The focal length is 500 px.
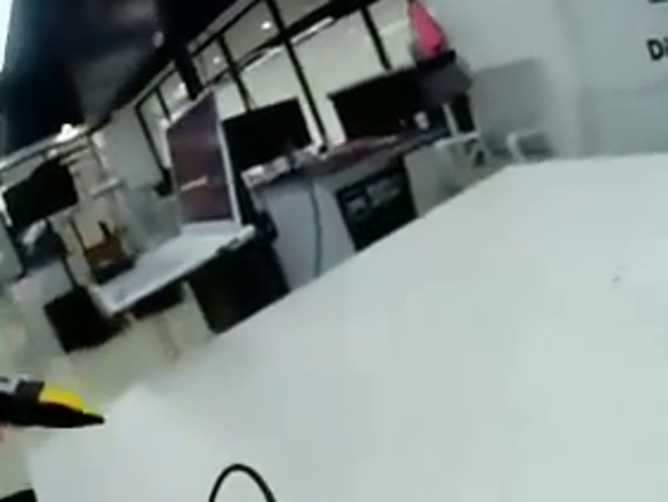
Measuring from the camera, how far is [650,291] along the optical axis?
444 mm

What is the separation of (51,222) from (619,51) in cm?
381.2

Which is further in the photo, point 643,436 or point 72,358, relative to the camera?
point 72,358

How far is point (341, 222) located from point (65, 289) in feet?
7.76

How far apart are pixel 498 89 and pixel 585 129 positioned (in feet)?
4.10

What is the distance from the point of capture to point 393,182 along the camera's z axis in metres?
2.40

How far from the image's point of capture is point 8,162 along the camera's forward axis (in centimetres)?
452.5

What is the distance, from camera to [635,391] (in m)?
0.33

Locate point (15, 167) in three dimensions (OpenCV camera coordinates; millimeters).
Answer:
(-3396, -965, 4601)

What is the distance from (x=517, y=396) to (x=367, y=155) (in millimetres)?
2052

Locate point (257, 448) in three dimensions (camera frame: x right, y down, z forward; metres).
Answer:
(-0.066, 0.175, 0.419)

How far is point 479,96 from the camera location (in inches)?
94.83

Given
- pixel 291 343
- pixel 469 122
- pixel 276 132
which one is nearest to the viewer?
pixel 291 343

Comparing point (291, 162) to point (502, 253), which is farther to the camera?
point (291, 162)

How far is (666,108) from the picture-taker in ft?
3.12

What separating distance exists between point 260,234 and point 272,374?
37.8 centimetres

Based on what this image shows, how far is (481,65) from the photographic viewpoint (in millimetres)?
2359

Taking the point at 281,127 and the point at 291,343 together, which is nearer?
the point at 291,343

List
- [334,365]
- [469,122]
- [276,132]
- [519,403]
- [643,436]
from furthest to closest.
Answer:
[276,132], [469,122], [334,365], [519,403], [643,436]

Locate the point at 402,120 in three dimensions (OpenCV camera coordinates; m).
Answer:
(0.444, -0.827, 3.099)

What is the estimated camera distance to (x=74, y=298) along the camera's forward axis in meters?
3.34

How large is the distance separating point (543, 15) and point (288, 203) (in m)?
1.50

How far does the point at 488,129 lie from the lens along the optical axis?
2.43 metres
